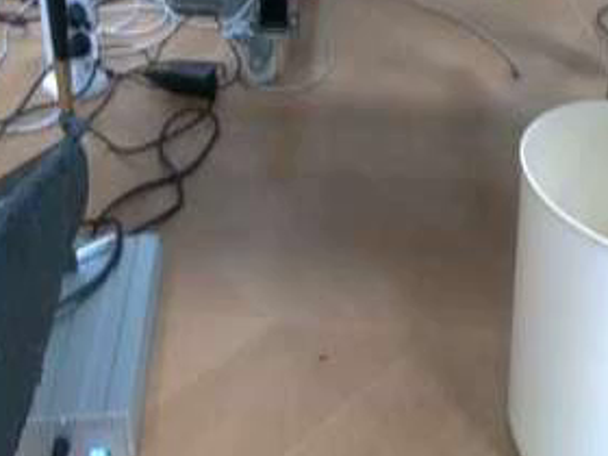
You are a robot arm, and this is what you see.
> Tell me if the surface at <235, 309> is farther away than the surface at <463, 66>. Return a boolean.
false
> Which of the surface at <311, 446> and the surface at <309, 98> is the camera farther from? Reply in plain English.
My answer is the surface at <309, 98>.
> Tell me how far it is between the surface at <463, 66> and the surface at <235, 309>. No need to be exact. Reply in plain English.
Estimated: 69cm.
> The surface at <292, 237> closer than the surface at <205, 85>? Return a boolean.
true
